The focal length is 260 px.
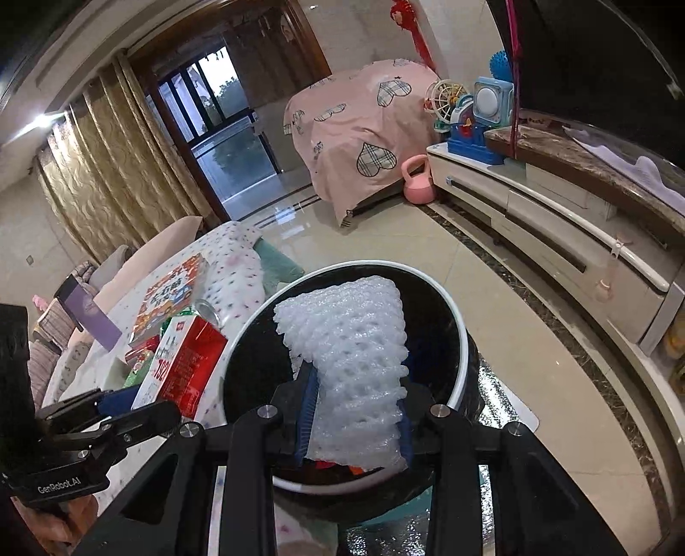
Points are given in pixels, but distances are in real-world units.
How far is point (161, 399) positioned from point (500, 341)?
0.77 m

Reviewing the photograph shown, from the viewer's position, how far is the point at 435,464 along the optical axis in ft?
0.20

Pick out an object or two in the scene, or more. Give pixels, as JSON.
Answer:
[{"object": "foam net", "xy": [349, 364]}]

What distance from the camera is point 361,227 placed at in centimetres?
137.9

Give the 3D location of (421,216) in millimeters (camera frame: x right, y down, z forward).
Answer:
(368, -388, 1255)

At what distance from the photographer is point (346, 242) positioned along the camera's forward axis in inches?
51.99

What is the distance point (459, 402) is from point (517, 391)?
1.906ft

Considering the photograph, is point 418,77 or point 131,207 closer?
point 418,77

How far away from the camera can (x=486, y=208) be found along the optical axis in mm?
858

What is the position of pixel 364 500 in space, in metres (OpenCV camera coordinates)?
(0.009, 0.113, 0.112)

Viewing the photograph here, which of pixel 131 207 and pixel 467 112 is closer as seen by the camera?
pixel 467 112

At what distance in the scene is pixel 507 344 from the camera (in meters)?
0.64

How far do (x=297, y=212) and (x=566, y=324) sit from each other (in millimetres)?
1815

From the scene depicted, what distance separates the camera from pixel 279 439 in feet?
0.22

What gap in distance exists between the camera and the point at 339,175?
1.23 m

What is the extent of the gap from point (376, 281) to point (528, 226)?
783 mm

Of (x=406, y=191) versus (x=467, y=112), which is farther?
(x=406, y=191)

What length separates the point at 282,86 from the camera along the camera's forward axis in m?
2.51
